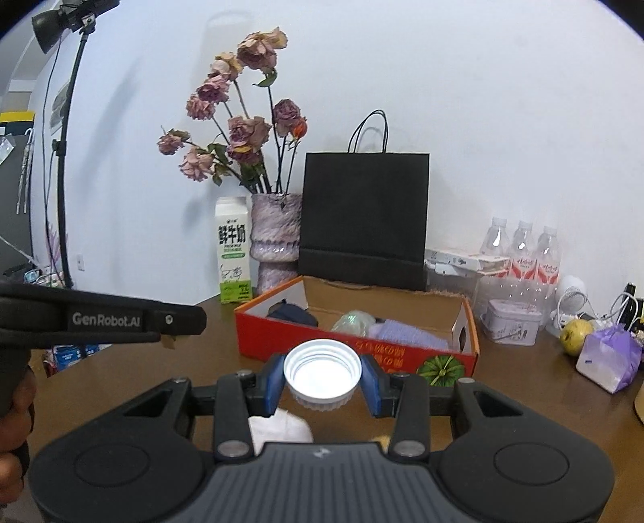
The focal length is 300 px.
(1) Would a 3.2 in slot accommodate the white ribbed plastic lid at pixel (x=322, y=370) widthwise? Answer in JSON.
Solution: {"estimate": true}
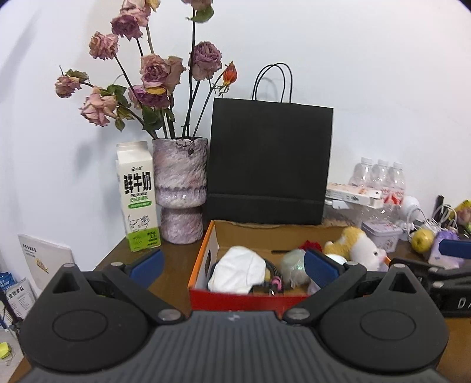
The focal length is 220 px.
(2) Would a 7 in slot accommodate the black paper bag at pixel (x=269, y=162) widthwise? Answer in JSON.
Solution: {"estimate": false}
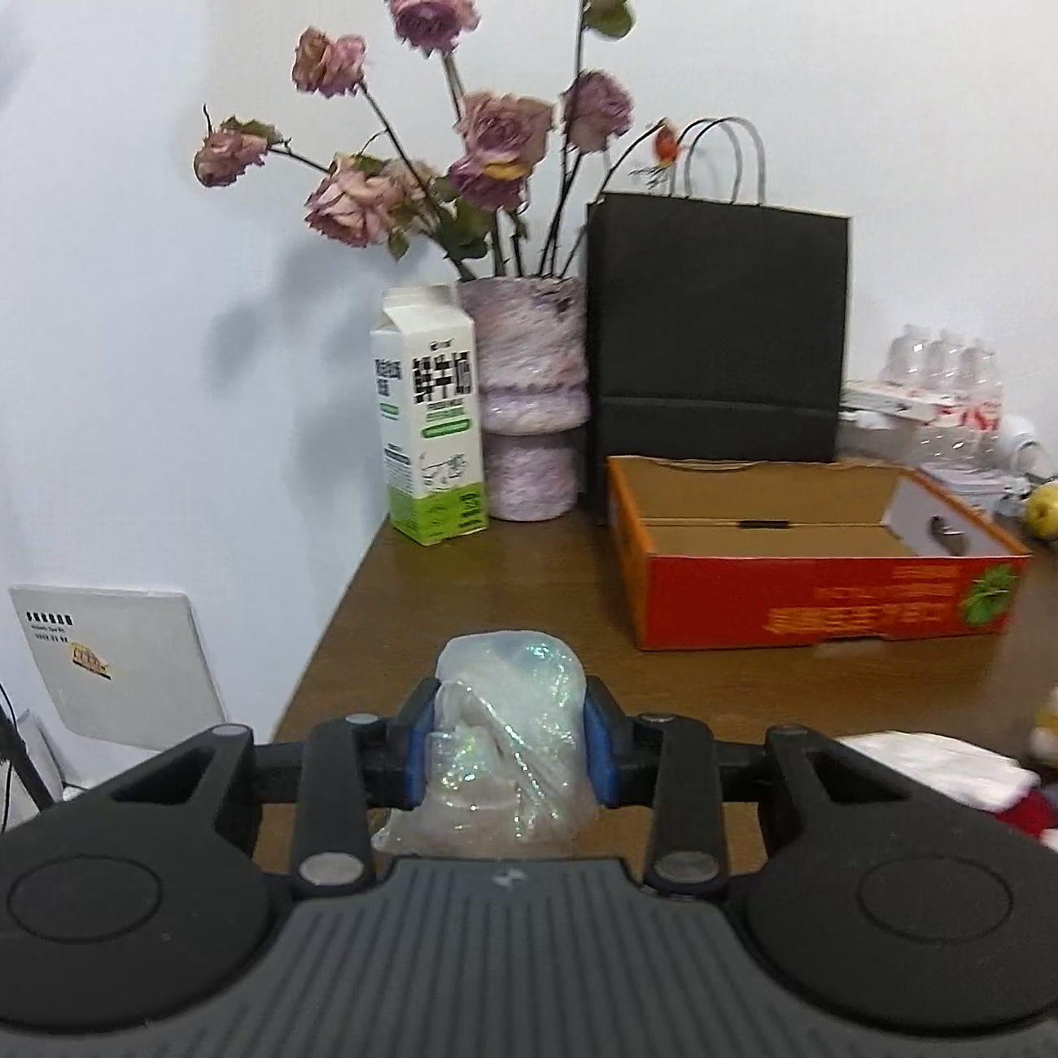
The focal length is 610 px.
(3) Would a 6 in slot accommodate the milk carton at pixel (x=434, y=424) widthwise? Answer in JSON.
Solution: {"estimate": true}
